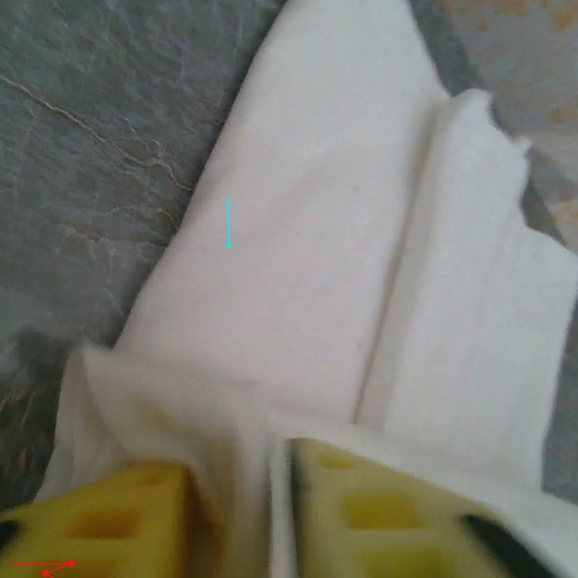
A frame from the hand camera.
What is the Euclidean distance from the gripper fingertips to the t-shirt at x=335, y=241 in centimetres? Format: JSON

{"answer_cm": 7}

